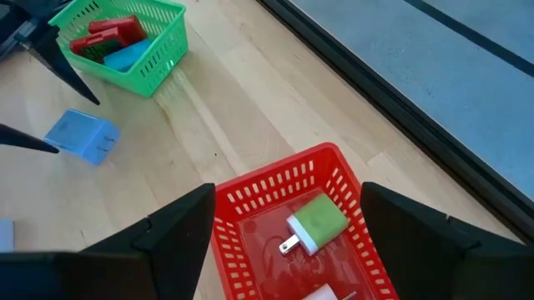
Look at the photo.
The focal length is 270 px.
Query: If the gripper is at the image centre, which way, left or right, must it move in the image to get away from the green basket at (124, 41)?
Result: right
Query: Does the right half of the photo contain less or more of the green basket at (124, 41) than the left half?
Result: less
